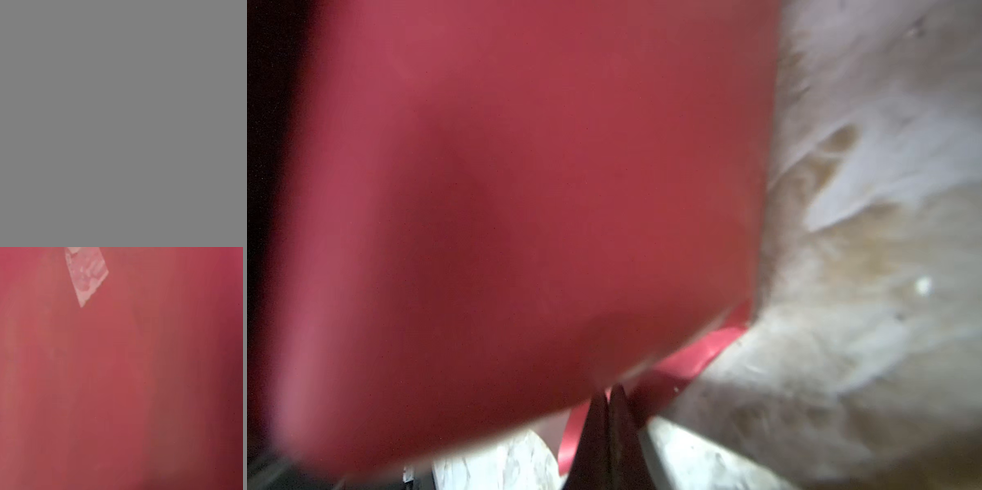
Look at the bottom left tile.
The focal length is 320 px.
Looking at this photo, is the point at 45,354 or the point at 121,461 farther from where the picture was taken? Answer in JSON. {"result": "point at 45,354"}
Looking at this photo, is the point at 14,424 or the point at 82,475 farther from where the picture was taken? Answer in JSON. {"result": "point at 14,424"}
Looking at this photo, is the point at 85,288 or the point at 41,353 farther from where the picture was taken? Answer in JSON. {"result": "point at 41,353"}
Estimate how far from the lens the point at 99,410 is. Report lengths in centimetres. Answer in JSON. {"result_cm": 11.4}
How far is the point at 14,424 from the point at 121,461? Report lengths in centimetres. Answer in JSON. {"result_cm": 7.9}
